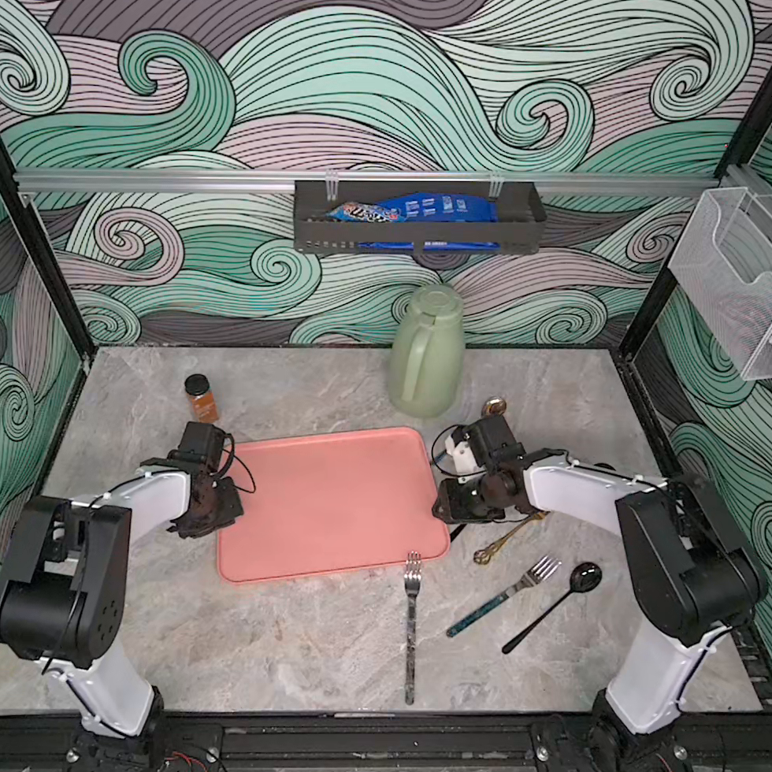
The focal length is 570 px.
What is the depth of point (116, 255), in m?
1.11
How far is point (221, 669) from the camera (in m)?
0.82
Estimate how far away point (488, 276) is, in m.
1.15
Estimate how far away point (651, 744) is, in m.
0.64
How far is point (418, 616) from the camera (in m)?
0.87
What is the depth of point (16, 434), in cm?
101.6
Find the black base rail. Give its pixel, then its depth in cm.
(257, 755), 75.9 cm
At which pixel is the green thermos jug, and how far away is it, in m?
(427, 348), 0.949 m
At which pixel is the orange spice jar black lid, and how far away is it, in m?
(197, 384), 1.040 m
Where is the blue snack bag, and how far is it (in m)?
(413, 207), 0.943 m
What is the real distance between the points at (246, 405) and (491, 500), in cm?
52.4
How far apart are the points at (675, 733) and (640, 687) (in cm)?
10.8
